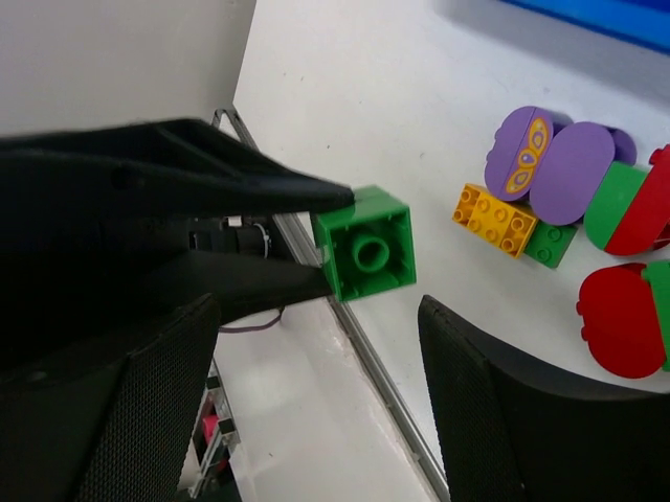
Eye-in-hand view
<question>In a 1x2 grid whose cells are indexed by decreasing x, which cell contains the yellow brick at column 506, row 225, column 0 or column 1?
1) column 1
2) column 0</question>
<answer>2) column 0</answer>
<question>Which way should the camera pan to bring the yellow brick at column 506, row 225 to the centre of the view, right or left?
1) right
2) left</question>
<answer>1) right</answer>
